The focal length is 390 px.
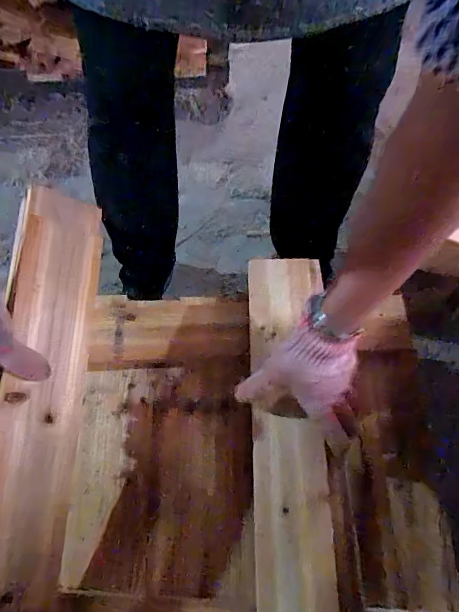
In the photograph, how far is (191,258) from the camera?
94.3 cm

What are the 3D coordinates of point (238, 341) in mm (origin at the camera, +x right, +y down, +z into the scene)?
(10, 53, 568)

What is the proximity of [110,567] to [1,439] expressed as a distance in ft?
0.697

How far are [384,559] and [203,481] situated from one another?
0.233 m

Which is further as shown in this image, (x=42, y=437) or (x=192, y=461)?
(x=192, y=461)

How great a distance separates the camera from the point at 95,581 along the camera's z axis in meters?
0.405

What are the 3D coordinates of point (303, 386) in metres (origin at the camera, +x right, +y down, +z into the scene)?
(0.076, 0.088, 0.426)

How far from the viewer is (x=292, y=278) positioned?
56.8cm

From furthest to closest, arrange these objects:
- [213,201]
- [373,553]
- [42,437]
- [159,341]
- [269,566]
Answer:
[213,201] → [159,341] → [373,553] → [269,566] → [42,437]

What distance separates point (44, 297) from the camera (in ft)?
1.299

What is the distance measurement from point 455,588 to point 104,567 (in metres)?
0.411

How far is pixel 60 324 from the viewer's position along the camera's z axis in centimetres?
39.9

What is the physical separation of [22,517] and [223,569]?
0.797 ft

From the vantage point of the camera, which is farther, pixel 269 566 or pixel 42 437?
pixel 269 566

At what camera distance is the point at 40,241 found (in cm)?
40.6

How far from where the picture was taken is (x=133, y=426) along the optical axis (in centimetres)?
50.4

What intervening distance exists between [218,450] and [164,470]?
0.255ft

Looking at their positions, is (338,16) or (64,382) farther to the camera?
(338,16)

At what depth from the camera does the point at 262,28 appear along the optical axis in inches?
18.49

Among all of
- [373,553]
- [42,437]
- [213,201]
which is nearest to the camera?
[42,437]

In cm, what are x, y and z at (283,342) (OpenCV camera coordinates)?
(5.5, 4.1, 42.8)

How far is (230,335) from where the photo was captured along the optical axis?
57.3 cm

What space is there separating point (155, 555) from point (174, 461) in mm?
113
